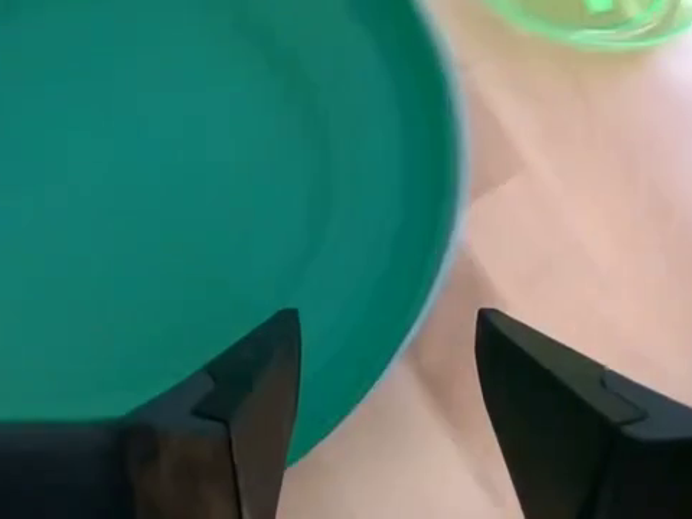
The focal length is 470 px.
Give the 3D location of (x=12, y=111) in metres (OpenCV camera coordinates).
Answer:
(-0.126, -0.056, 0.175)

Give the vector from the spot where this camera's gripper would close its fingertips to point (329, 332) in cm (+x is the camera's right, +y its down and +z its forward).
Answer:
(-1.6, 0.7, 5.4)

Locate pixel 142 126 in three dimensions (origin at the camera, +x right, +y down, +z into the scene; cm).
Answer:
(-7.8, -5.1, 17.7)

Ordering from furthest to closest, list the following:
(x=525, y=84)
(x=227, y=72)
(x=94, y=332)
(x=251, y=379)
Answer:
(x=525, y=84) → (x=227, y=72) → (x=94, y=332) → (x=251, y=379)

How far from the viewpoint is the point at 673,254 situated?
0.200 meters

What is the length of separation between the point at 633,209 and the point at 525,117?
62 mm

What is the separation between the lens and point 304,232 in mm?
173

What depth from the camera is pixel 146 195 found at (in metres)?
0.172

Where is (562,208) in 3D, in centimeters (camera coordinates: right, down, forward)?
(9.3, -2.2, 19.9)

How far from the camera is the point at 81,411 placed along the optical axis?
6.02 inches

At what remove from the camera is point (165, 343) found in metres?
0.161

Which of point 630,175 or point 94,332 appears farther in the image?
point 630,175

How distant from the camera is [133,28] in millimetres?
185

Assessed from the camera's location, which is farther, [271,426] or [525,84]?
[525,84]

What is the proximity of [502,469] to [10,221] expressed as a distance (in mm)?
201

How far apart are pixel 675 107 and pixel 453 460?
19.0 cm

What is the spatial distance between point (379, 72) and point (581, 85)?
0.102m

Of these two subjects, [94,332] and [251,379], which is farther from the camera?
[94,332]

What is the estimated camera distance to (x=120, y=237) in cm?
16.8

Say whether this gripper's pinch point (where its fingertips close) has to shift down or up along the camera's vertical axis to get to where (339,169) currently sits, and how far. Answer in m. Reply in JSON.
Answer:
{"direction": "up", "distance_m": 0.053}

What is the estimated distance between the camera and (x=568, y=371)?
0.238ft

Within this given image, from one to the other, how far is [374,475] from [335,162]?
4.56 inches

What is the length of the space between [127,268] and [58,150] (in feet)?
0.175

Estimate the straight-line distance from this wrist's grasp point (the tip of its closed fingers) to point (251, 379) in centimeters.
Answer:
4.6

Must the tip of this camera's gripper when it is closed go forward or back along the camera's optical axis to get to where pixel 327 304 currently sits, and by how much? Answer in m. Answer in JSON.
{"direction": "forward", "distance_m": 0.057}

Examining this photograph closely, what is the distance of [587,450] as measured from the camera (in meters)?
0.065

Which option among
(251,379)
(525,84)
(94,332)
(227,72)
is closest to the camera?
(251,379)
